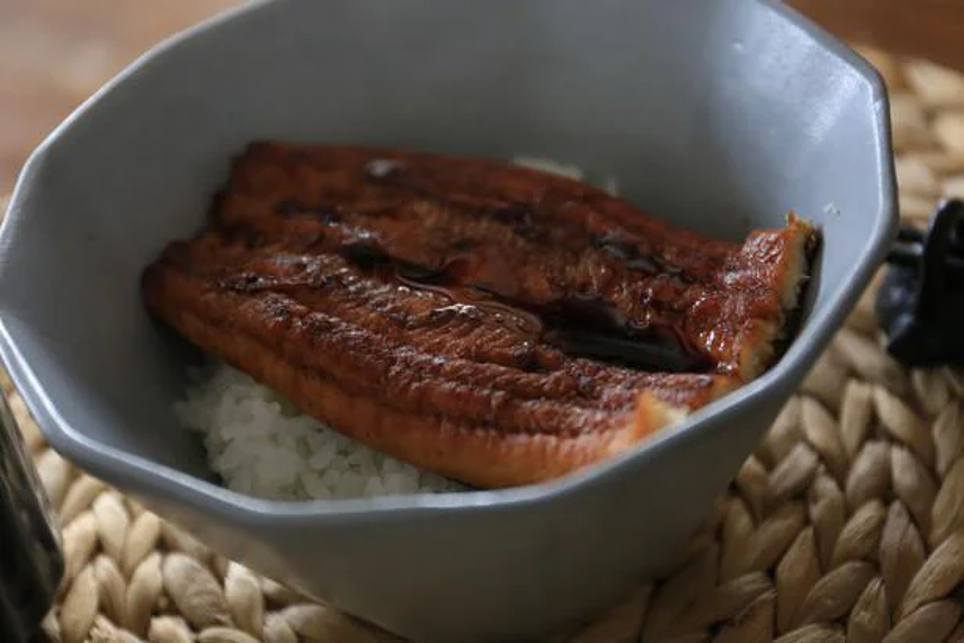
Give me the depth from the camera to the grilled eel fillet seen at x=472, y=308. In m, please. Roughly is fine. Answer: ~0.35m.
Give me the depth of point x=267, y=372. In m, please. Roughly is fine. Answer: ~0.36m.
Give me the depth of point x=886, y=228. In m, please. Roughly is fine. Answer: ~0.32m.
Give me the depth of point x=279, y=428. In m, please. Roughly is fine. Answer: ~0.37m.
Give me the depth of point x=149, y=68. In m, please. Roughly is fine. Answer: ~0.38m.
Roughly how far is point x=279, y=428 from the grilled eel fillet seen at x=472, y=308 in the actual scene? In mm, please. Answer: ~45mm.
